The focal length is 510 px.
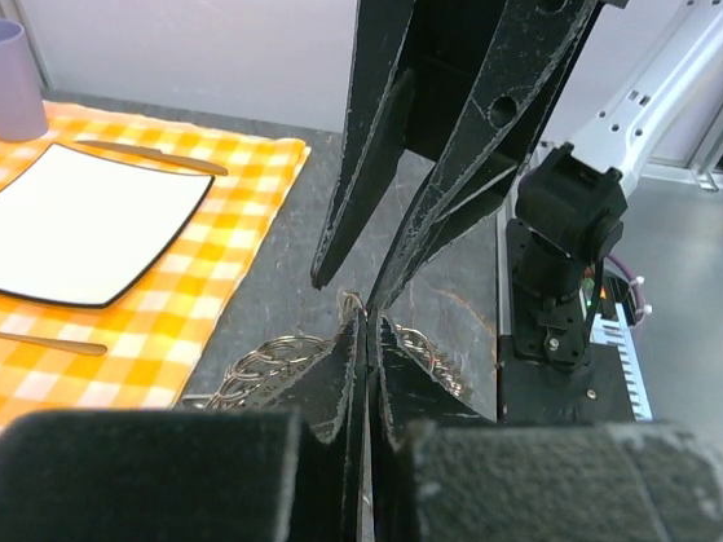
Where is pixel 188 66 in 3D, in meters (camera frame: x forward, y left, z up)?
(0.738, 0.254, 0.299)

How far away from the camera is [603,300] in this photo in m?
0.519

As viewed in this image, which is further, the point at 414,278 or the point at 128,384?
the point at 414,278

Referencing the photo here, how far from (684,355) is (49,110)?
839 millimetres

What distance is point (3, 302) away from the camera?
1.525 ft

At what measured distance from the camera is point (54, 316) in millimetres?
458

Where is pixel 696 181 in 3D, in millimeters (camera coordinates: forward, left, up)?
(690, -470, 125)

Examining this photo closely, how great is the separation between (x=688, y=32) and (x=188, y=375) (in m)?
0.485

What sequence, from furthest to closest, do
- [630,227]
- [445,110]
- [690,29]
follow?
[630,227], [690,29], [445,110]

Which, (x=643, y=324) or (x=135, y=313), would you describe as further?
(x=643, y=324)

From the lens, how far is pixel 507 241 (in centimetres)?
55.9

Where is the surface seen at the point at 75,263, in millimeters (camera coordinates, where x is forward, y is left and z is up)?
(491, 275, 8)

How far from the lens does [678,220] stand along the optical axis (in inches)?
24.55

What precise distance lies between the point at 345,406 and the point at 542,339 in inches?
16.62

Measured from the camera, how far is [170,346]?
1.440 feet

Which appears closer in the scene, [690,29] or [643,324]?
[690,29]

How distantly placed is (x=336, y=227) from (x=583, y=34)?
0.313ft

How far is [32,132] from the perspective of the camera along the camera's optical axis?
0.657 metres

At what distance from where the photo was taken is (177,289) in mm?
487

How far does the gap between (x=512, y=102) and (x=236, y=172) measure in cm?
52.5

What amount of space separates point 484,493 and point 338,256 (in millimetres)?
158

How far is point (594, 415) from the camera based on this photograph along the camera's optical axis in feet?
1.376

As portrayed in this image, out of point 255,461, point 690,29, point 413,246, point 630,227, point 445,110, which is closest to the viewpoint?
point 255,461
